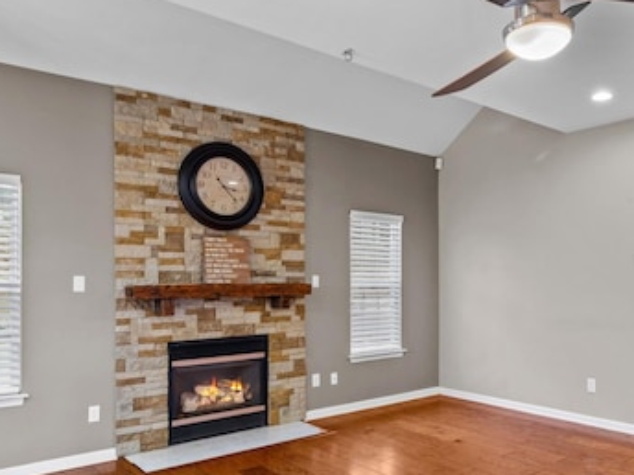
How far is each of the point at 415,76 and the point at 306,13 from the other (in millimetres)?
1095

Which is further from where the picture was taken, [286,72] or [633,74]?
[286,72]

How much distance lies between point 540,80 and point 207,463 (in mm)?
3828

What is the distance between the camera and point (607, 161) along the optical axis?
15.7ft

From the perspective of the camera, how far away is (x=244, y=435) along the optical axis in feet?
16.3

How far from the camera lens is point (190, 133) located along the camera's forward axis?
16.6ft

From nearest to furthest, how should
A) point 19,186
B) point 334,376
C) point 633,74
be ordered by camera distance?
point 633,74, point 19,186, point 334,376

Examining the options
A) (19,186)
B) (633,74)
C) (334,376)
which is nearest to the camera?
(633,74)

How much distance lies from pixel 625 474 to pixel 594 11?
308 cm

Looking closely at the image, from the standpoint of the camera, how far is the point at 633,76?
144 inches

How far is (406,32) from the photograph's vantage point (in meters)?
3.28

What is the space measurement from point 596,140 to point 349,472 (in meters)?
3.72

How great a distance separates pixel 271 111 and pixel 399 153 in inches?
66.6

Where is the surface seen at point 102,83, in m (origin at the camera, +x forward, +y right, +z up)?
(4.73, -1.59, 1.15)

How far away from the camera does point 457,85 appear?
311 centimetres

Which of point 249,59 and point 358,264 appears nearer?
point 249,59

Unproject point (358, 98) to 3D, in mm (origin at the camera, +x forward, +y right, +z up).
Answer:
(5463, 437, 1328)

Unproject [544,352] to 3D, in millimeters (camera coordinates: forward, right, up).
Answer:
(5207, 2331, -1177)

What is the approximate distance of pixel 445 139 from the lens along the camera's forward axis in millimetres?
6438

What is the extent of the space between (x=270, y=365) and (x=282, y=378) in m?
0.19

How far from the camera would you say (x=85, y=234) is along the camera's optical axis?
15.0ft

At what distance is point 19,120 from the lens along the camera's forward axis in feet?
14.6
